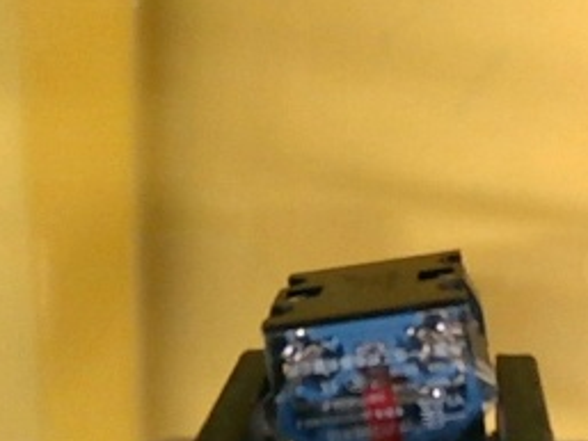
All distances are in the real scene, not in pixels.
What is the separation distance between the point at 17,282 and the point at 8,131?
0.03 m

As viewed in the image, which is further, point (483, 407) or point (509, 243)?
point (509, 243)

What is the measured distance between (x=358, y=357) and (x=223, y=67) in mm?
74

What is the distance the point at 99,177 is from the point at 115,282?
1.09 inches

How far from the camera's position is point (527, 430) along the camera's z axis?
0.13 meters

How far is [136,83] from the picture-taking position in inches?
7.60

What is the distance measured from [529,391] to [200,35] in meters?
0.10

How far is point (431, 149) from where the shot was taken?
18.7 centimetres

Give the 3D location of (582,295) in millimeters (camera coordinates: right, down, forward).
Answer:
(64, 17, 195)

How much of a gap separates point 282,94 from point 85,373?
0.08m

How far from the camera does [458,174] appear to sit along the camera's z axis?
188 mm

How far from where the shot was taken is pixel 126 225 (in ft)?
0.67

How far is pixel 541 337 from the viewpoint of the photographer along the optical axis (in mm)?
201

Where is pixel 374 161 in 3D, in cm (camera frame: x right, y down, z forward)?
(1.7, -1.3, 19.1)

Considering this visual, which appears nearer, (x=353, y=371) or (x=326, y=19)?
(x=353, y=371)

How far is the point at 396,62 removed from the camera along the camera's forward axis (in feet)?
0.59

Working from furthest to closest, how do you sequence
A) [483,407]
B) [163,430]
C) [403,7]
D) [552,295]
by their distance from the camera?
1. [163,430]
2. [552,295]
3. [403,7]
4. [483,407]

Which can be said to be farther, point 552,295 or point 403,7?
point 552,295

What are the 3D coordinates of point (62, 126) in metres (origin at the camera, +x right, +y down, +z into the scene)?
(-0.044, -0.019, 0.178)

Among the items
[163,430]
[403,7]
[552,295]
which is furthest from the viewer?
[163,430]

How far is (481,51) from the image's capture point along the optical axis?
17.5cm

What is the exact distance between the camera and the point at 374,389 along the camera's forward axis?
5.71 inches
